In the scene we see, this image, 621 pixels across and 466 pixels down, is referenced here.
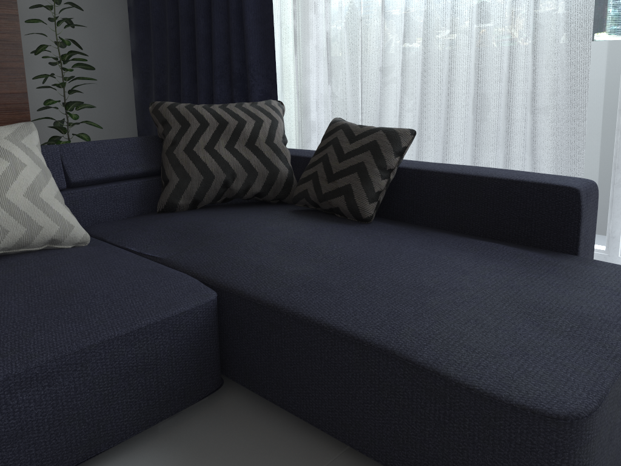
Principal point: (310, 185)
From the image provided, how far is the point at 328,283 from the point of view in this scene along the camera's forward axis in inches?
52.3

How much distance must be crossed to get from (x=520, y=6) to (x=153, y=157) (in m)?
1.64

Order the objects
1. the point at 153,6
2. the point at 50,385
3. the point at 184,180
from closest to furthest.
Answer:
the point at 50,385 < the point at 184,180 < the point at 153,6

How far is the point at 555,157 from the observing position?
87.7 inches

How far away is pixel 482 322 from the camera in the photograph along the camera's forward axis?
1.13 m

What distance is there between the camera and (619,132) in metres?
2.11

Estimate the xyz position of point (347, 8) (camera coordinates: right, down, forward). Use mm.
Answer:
(192, -924, 2807)

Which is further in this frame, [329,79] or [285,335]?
[329,79]

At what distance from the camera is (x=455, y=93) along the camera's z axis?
2473mm

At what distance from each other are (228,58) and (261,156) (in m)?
1.47

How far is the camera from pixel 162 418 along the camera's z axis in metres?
1.25

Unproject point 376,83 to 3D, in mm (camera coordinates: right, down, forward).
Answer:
(344, -531, 2798)

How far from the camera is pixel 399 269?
54.9 inches

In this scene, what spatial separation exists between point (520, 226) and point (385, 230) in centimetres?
42

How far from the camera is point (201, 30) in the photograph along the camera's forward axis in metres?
3.50

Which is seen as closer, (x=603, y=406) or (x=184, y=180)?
(x=603, y=406)

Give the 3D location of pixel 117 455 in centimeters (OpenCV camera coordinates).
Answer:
(-43, 60, 120)

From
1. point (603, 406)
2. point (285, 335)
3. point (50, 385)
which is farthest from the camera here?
point (285, 335)

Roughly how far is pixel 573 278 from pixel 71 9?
374cm

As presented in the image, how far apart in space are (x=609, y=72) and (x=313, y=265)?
1515 mm

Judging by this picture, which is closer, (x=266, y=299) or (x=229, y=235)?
(x=266, y=299)

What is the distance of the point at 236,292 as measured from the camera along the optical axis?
135 centimetres

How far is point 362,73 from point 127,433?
6.85ft
